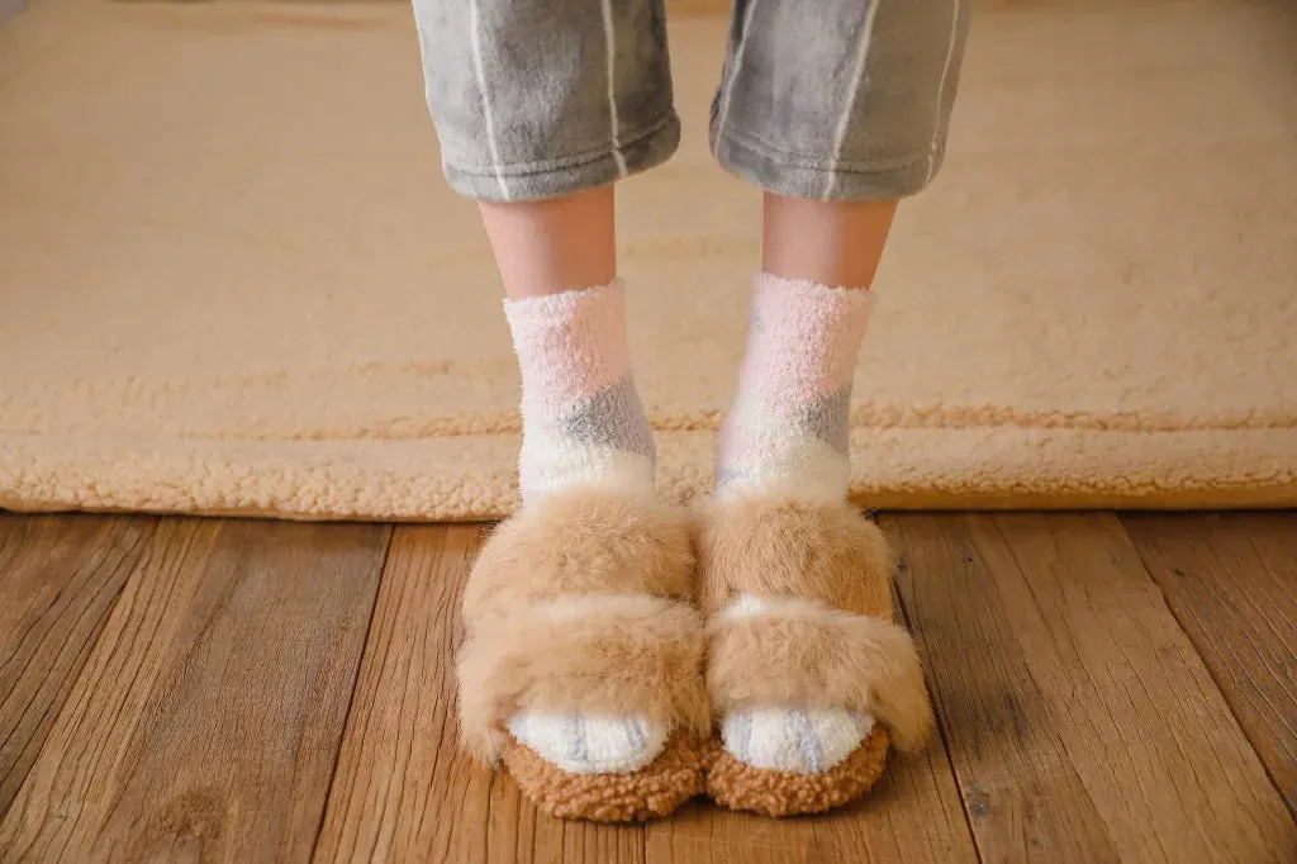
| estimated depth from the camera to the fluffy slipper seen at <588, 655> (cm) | 97 |
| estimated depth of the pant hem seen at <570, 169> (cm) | 95 |
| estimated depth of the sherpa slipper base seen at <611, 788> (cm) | 97 |
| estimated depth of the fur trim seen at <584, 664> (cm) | 97 |
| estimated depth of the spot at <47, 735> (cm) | 104 |
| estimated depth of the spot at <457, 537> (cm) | 120 |
